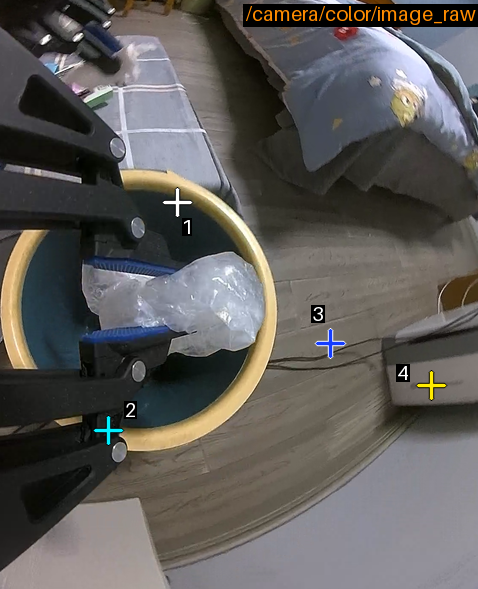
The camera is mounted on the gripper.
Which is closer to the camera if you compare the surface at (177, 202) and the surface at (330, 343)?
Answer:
surface at (177, 202)
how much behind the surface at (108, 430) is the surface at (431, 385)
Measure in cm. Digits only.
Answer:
49.1
